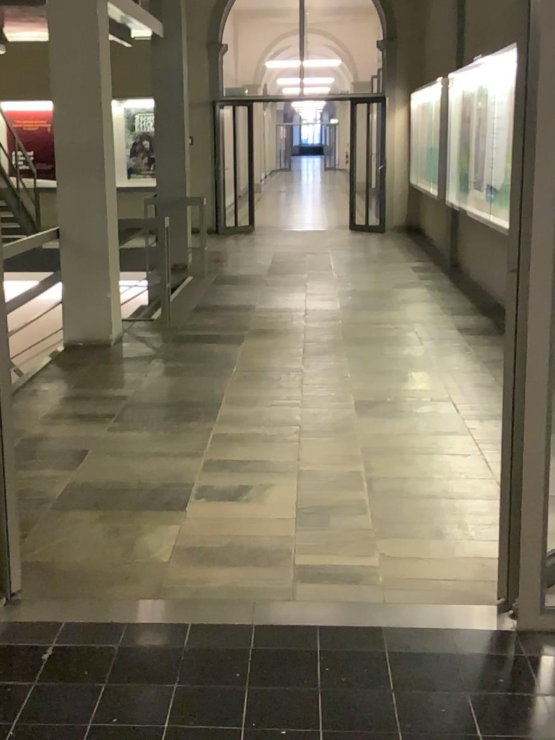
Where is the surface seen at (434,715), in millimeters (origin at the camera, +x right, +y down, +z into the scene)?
(408, 901, 2648)

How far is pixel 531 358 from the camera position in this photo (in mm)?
2952

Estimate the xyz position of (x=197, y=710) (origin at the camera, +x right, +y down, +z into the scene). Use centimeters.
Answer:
(-21, 91, 268)

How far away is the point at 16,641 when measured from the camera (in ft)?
9.98

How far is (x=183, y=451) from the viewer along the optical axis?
4814 millimetres

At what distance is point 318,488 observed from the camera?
4335mm

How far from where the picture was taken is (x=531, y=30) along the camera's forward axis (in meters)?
2.74

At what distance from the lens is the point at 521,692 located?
276 cm

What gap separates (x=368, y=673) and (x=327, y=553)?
2.78 feet

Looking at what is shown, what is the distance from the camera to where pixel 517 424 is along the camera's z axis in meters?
3.01

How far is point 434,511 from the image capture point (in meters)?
4.06

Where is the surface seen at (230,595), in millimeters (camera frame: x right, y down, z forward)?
(-160, 755, 3356)

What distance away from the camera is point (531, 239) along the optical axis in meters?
2.88
